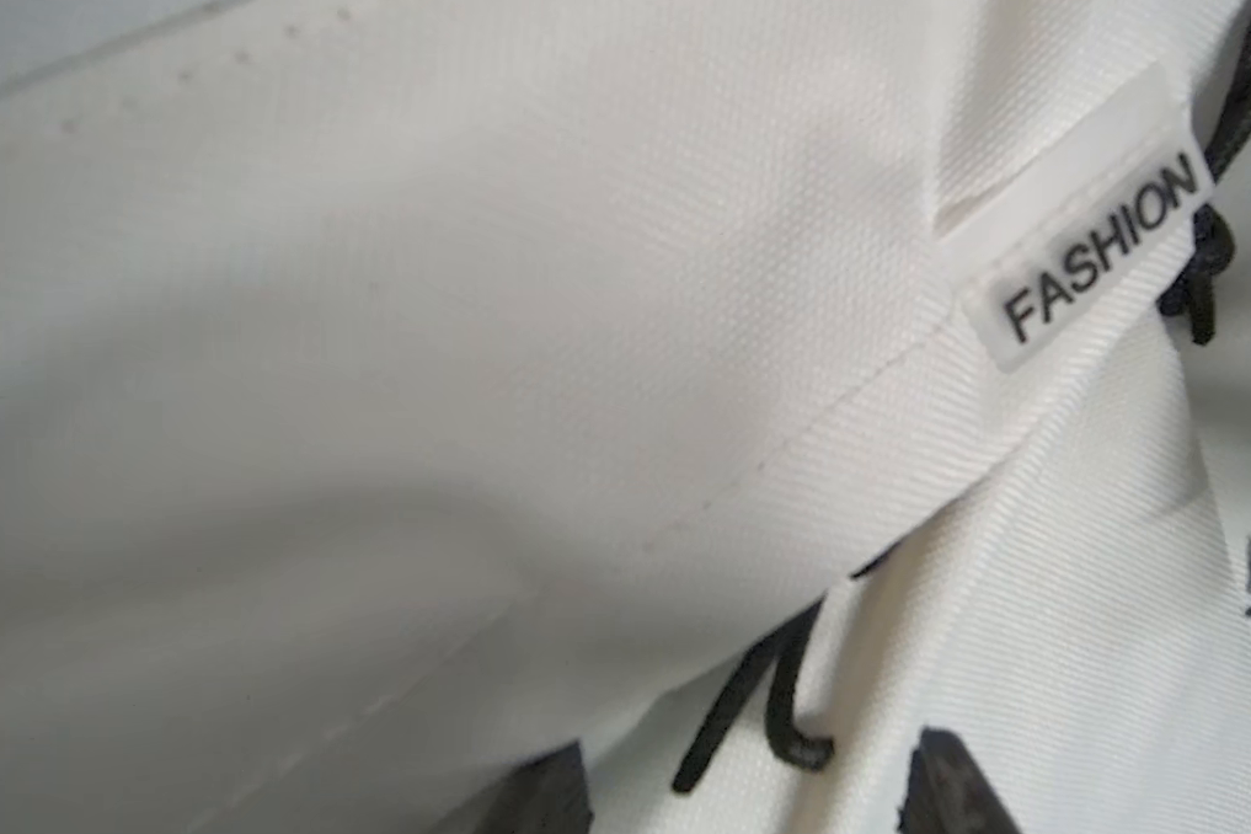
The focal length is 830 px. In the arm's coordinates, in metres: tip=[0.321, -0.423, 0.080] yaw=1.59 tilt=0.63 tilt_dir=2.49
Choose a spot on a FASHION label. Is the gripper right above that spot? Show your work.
FASHION label: at (1095, 236)
Spot straight below the gripper: (714, 734)
Offset right in the image ≈ 0.050 m
Offset up in the image ≈ 0.060 m
Image right, in the arm's axes = (cos(yaw), sin(yaw)) = (cos(1.59), sin(1.59)) = (-0.019, 1.000)
Image up, in the arm's axes = (-sin(yaw), cos(yaw)) = (-1.000, -0.019)
Move = offset right × image right + offset up × image up = 0.050 × (-0.019, 1.000) + 0.060 × (-1.000, -0.019) = (-0.061, 0.049) m
Goal = tip + move = (0.321, -0.423) + (-0.061, 0.049) = (0.260, -0.374) m
Length of the move = √((-0.061)² + 0.049²) = 0.078 m
Lined up (within 0.02 m)? 0.078 ≥ 0.02, so no
